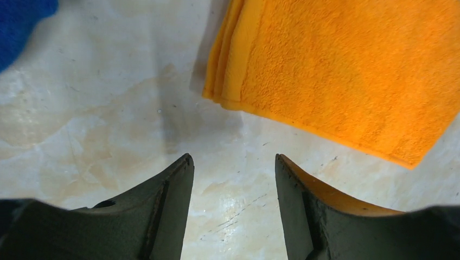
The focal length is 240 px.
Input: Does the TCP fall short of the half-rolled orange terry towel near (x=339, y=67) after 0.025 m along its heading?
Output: yes
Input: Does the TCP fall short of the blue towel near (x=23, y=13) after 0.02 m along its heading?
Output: no
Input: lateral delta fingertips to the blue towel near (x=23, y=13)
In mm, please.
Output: Roughly 80 mm to the left for the blue towel near (x=23, y=13).
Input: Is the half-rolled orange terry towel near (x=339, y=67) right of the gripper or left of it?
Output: I'd say right.
